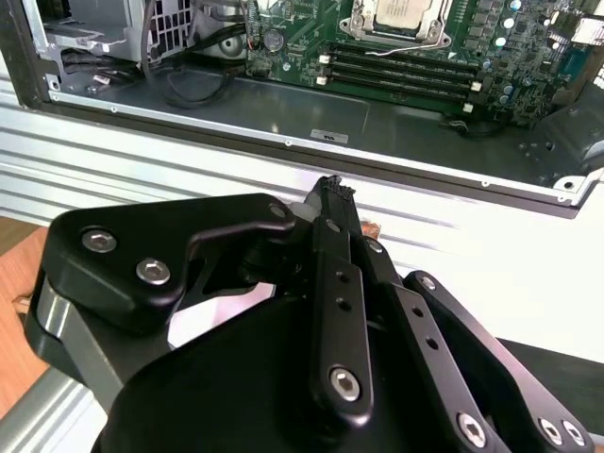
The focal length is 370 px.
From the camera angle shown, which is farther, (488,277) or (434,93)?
(488,277)

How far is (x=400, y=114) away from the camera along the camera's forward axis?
1.210 feet

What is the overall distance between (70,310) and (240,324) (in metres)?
0.033

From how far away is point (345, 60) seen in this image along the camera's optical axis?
0.361 metres

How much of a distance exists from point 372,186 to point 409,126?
12.7 cm

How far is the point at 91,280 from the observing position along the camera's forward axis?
6.8 centimetres

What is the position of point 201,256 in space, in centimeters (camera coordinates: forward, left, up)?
(9.2, 2.5, -0.8)

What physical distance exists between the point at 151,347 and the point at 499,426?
0.076m

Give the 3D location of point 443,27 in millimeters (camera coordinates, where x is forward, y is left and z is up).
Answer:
(327, -126, 174)

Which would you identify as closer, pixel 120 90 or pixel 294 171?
pixel 120 90

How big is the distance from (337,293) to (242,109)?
27.1cm

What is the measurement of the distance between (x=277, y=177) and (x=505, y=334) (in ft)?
1.355

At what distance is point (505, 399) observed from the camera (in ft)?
0.276

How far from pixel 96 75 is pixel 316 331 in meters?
0.336

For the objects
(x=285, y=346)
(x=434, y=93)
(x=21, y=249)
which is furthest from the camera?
(x=21, y=249)

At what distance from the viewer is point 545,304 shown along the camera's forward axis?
50.7 cm

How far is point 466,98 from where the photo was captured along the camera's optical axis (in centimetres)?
35.0

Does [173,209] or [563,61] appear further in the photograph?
[563,61]

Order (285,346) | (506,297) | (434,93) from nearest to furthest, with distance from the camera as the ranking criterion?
(285,346)
(434,93)
(506,297)

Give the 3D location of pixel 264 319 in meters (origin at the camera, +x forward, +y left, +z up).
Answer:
(0.080, 0.008, -0.020)

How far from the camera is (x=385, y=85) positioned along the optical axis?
1.209ft

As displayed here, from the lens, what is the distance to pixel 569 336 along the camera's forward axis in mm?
530

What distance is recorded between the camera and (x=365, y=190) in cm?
46.9
